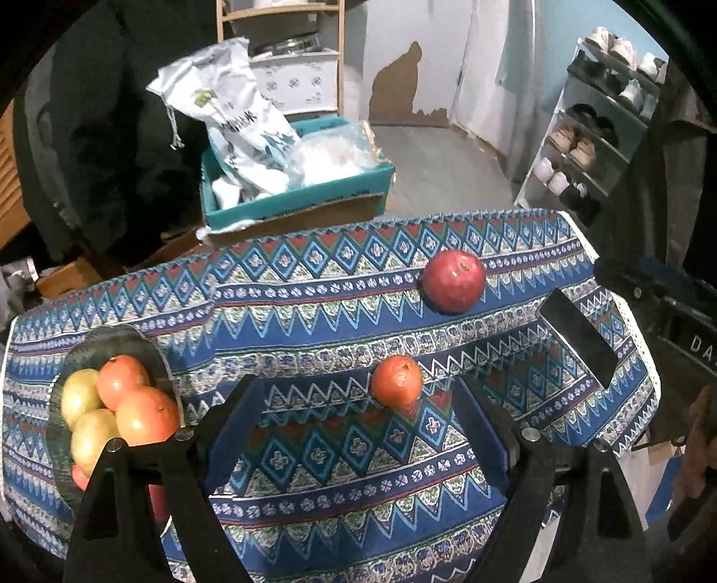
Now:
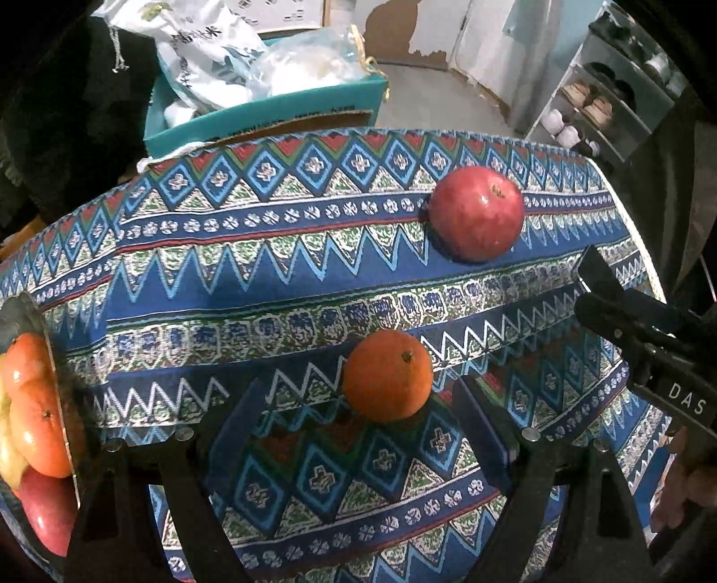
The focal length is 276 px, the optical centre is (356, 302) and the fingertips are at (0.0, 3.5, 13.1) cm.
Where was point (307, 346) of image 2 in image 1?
[349, 367]
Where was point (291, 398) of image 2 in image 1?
[340, 397]
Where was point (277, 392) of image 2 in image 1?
[331, 393]
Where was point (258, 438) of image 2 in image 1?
[320, 420]
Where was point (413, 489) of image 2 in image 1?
[416, 456]
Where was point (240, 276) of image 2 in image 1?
[306, 326]
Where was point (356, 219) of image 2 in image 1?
[375, 290]
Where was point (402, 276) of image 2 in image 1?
[405, 325]
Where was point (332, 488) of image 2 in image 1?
[364, 452]
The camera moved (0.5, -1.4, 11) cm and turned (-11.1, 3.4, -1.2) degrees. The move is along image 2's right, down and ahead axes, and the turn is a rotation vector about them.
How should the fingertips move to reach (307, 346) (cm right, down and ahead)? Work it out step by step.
Same point in image 1: (349, 367)
Lens distortion: small
With the camera's turn undone = (349, 367) rotated by (11.1, -3.4, 1.2) degrees = (332, 312)
Shift in y = 312 − 346 = -34 px
Pixels from centre = 312 − 302 = 10 px
Depth = (focal length × move down − pixels from centre × move ahead) ÷ shift = (276 × (-1.4) − 10 × 11) ÷ (-34) = (-386.4 − 110) ÷ (-34) = -496.4 ÷ (-34) = 14.6 cm
Right of the camera = (x − centre x) × depth ÷ focal length = (307 − 356) × 14.6 ÷ 276 = -2.6 cm
Down from the camera = (y − centre y) × depth ÷ focal length = (346 − 302) × 14.6 ÷ 276 = 2.3 cm
From the fingertips = (right, down, depth) − fingertips = (-2.6, 2.3, 14.6) − (0.0, 3.5, 13.1) = (-2.6, -1.2, 1.5) cm
Is that point where the fingertips would close? no
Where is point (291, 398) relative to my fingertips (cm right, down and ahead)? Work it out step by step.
Same point in image 1: (340, 397)
Lens distortion: small
With the camera's turn undone = (340, 397) rotated by (11.1, -3.4, 1.2) degrees = (323, 340)
Shift in y = 340 − 398 = -58 px
Pixels from centre = 340 − 302 = 38 px
Depth = (focal length × move down − pixels from centre × move ahead) ÷ shift = (276 × (-1.4) − 38 × 11) ÷ (-58) = (-386.4 − 418) ÷ (-58) = -804.4 ÷ (-58) = 13.9 cm
Right of the camera ≈ -3.5 cm
Down from the camera ≈ 5.2 cm
From the fingertips = (right, down, depth) − fingertips = (-3.5, 5.2, 13.9) − (0.0, 3.5, 13.1) = (-3.5, 1.7, 0.8) cm
Is that point where the fingertips would close? no
